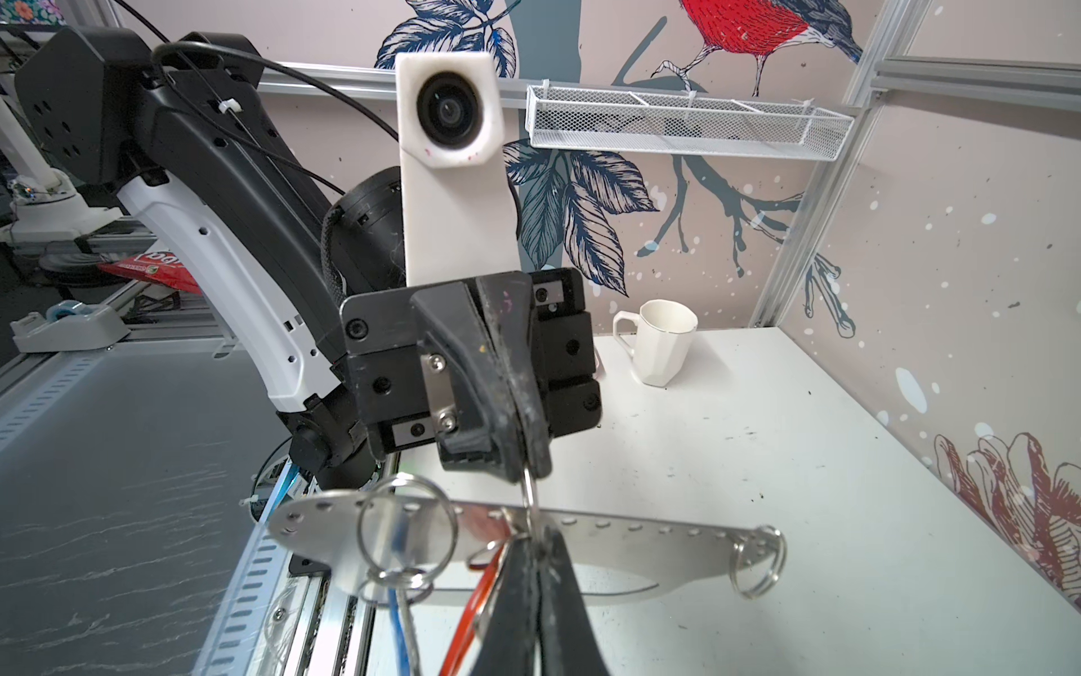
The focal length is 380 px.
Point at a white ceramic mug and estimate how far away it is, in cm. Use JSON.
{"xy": [666, 322], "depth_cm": 59.4}
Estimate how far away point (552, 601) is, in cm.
7.0
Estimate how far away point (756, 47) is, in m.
0.56
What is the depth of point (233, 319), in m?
0.31
